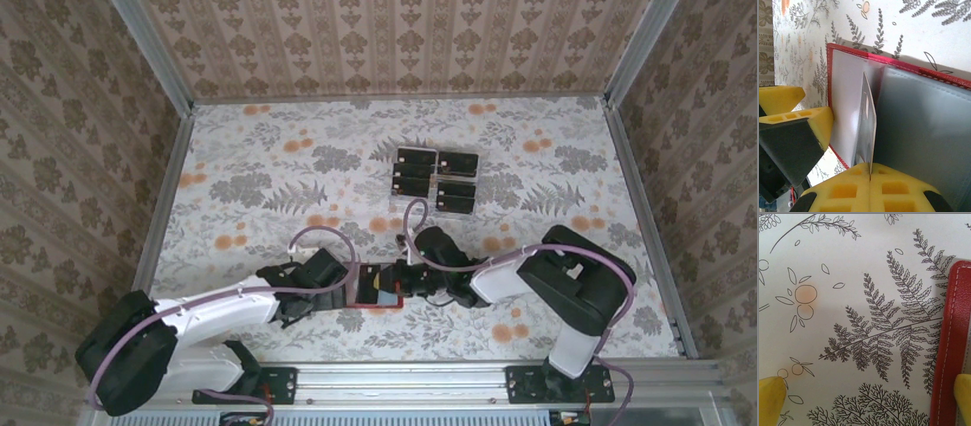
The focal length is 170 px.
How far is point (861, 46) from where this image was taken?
0.13 meters

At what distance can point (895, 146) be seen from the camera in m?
0.10

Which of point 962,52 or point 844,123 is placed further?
point 844,123

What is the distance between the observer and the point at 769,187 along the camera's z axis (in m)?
0.13

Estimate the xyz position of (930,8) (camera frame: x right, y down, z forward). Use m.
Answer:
(0.031, -0.045, 0.079)

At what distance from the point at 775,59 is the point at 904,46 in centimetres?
46.4

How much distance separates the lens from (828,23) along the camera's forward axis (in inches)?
6.74

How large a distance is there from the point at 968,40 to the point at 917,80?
0.03m

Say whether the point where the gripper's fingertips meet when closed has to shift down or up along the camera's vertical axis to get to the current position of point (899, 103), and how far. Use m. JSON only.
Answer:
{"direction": "up", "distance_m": 0.037}

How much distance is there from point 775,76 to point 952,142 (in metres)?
0.51

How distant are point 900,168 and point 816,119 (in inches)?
3.00

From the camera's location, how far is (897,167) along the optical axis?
0.10m

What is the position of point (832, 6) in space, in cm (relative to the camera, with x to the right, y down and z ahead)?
(-3.1, -9.4, 16.3)

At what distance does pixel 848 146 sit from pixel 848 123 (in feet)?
0.07

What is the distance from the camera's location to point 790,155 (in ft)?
0.43

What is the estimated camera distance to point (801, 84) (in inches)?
10.64

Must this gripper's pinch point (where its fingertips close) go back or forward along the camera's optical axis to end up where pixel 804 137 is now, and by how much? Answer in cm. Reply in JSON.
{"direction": "forward", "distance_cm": 4.1}

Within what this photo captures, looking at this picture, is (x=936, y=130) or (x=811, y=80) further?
(x=811, y=80)

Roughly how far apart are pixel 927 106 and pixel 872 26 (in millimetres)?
68

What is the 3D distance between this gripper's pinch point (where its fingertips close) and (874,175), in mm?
18

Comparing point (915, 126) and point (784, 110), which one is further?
point (784, 110)

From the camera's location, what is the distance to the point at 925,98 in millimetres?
81

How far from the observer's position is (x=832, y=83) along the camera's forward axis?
0.17 meters

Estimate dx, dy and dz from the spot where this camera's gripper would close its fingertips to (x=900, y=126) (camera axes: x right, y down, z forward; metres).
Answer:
(0.017, -0.024, 0.003)

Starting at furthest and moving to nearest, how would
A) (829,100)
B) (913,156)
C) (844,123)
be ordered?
(829,100) > (844,123) > (913,156)

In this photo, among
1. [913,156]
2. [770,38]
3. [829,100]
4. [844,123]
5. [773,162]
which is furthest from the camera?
[770,38]

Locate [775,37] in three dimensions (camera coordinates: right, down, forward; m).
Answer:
(-0.227, -0.173, 0.438)
